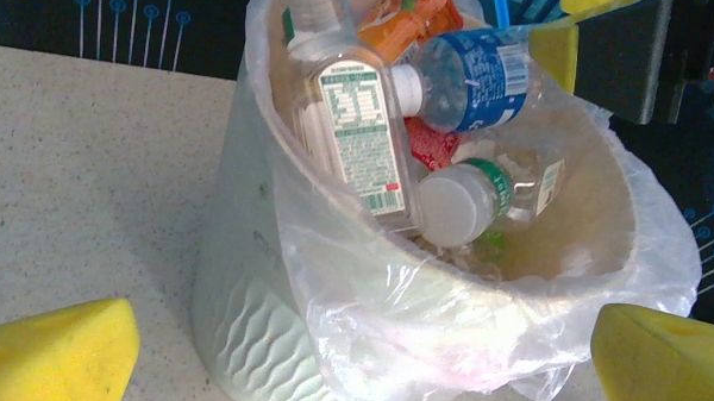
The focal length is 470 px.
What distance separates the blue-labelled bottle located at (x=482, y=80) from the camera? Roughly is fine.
27 centimetres

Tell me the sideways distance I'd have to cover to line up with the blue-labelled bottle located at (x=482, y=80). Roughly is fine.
right 7 centimetres

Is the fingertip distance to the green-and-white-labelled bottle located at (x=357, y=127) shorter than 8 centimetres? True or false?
false

